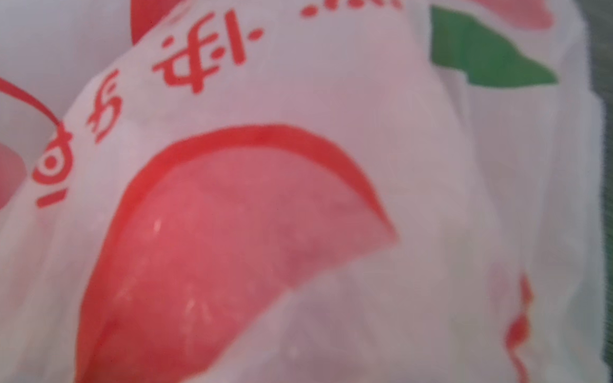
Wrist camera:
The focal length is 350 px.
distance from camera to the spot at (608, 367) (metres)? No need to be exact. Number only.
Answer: 0.20
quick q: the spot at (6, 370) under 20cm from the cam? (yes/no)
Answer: Yes.
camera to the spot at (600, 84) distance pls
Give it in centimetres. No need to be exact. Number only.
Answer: 18
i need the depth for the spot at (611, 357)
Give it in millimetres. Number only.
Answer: 203
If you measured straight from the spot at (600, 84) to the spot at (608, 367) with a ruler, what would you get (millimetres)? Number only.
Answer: 121
